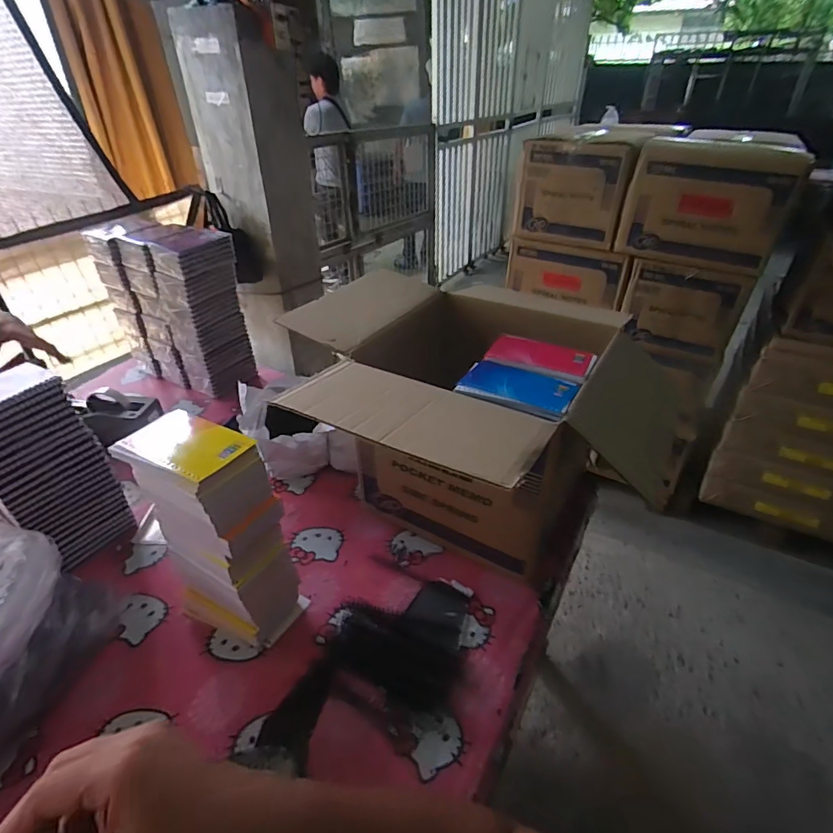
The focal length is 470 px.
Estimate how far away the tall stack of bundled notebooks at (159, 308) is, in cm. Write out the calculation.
Edge pixels: (146, 220), (215, 398)
Physical size ≈ 43.9 cm
Size in pixels = √((215 - 146)² + (398 - 220)²) = 191 px
Distance = focal length × physical size / size in pixels = 470 × 43.9 / 191 = 108.0 cm
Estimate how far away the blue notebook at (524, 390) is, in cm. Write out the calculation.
Edge pixels: (466, 373), (571, 404)
Physical size ≈ 13.6 cm
Size in pixels = √((571 - 466)² + (404 - 373)²) = 109 px
Distance = focal length × physical size / size in pixels = 470 × 13.6 / 109 = 58.6 cm
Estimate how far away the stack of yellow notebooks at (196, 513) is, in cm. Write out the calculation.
Edge pixels: (163, 414), (273, 643)
Physical size ≈ 31.0 cm
Size in pixels = √((273 - 163)² + (643 - 414)²) = 254 px
Distance = focal length × physical size / size in pixels = 470 × 31.0 / 254 = 57.4 cm
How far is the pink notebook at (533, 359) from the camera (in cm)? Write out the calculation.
Edge pixels: (491, 345), (591, 370)
Physical size ≈ 14.2 cm
Size in pixels = √((591 - 491)² + (370 - 345)²) = 103 px
Distance = focal length × physical size / size in pixels = 470 × 14.2 / 103 = 64.8 cm
